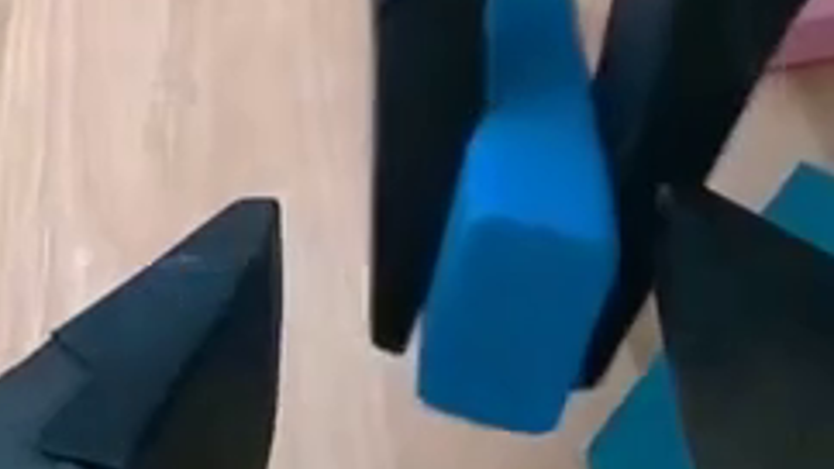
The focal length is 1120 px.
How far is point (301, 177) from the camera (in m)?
0.249
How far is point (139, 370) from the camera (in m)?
0.071
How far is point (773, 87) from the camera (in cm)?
23.9
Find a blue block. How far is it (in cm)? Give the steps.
Location: (525, 263)
Opposite edges: (461, 182), (613, 213)
Span in the image = sqrt((613 - 461)^2 + (213 - 182)^2) = 155 px
Real span ≈ 1.5 cm
Distance = focal length * real span / span in the image = 1120 * 1.5 / 155 = 10.8 cm
